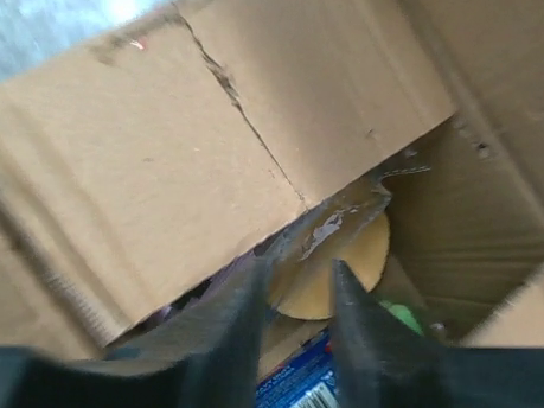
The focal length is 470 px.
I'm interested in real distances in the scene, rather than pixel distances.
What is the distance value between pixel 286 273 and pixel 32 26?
252 millimetres

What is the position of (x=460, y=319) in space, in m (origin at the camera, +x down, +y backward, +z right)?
(0.078, -0.303, 0.127)

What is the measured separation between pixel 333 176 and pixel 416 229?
141 mm

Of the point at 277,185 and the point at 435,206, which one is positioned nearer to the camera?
the point at 277,185

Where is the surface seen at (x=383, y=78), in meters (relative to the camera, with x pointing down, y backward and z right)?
(-0.050, -0.185, 0.045)

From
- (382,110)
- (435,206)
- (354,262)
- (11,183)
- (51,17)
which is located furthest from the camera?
(51,17)

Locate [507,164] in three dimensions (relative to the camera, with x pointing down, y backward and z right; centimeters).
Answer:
(-1.7, -18.7, 9.9)

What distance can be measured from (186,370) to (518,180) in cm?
17.0

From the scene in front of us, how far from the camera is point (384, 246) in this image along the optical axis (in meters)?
0.325

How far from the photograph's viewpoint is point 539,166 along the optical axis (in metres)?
0.172

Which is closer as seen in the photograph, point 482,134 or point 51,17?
point 482,134

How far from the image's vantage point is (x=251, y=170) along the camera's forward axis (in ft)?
0.560

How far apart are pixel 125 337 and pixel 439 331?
0.247 metres

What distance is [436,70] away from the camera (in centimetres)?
18.9

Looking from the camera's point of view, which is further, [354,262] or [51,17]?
[51,17]

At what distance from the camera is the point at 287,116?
17.5 cm

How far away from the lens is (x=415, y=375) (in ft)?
0.131

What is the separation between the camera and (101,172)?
160mm

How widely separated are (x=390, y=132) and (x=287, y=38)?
5.4cm

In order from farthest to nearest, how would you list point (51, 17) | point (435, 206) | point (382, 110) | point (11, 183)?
1. point (51, 17)
2. point (435, 206)
3. point (382, 110)
4. point (11, 183)

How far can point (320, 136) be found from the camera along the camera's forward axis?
0.177m

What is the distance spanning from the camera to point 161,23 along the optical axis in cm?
16.6

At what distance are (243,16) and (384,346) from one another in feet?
0.444
